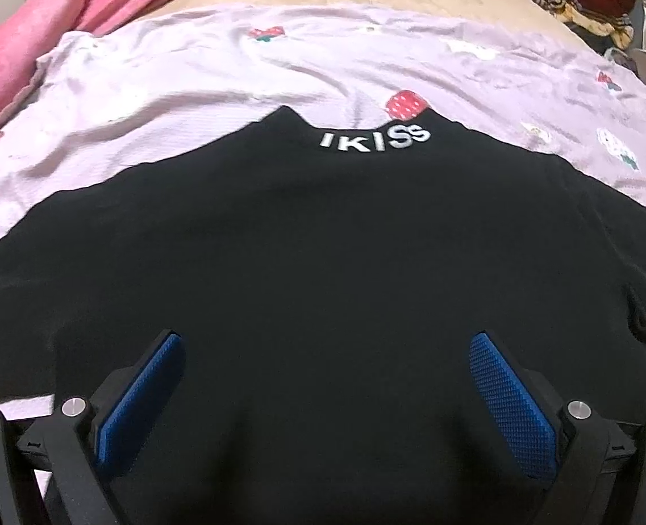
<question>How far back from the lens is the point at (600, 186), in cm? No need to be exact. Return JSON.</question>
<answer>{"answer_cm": 25}</answer>
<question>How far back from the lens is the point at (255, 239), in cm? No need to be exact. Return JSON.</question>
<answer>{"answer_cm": 20}</answer>
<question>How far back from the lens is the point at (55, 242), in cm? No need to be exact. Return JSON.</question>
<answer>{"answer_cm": 20}</answer>
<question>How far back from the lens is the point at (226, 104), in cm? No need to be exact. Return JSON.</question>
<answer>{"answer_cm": 29}</answer>
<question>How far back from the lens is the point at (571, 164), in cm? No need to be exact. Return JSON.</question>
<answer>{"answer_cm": 27}</answer>
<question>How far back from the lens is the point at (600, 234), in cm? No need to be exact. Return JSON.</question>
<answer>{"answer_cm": 21}</answer>
